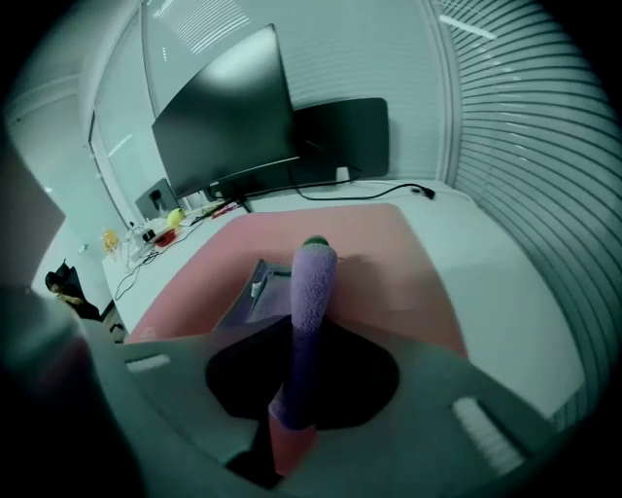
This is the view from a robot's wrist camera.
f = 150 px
Where in the image can you see a purple cloth? (314, 283)
Do you think point (316, 223) or point (231, 190) is closer to the camera? Use a full sentence. In this photo, of point (316, 223) and point (231, 190), the one closer to the camera is point (316, 223).
What's the range from the camera to point (318, 227)? Use a full sentence. The estimated depth of point (318, 227) from the camera is 29.1 centimetres.
